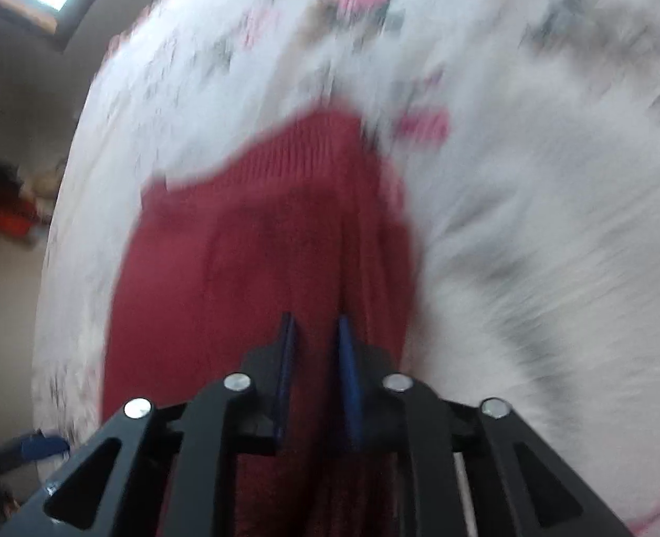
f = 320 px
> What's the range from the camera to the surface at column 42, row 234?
I'd estimate 167.8 cm.
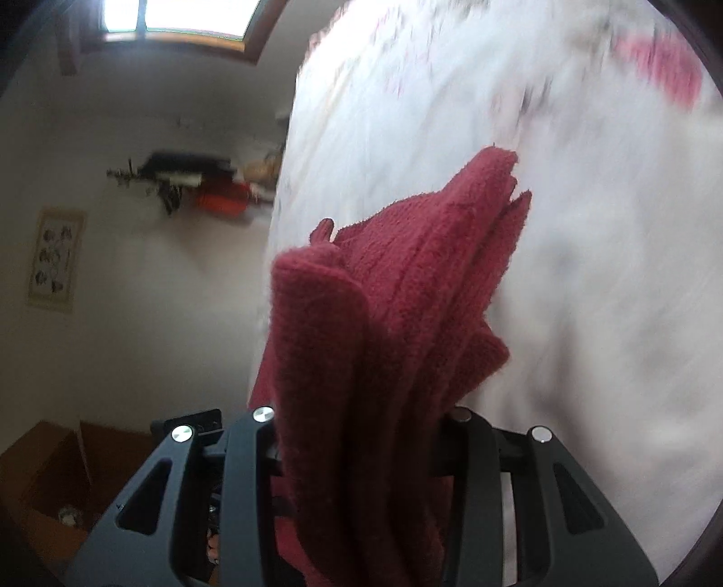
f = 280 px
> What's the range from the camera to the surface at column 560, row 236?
I'd estimate 13.4 cm.
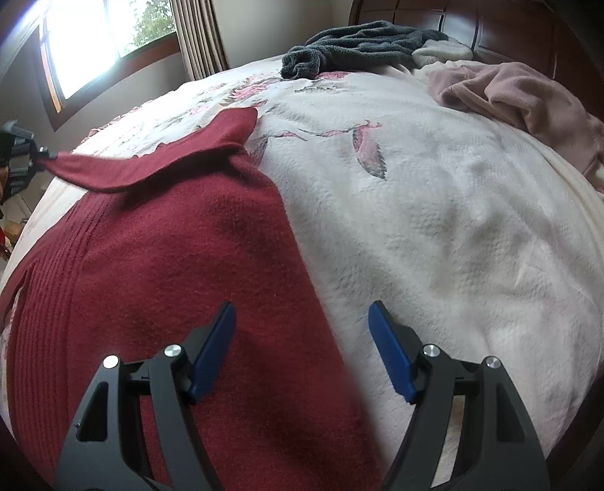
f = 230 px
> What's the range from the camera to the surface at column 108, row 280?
I'd estimate 15.4 cm.
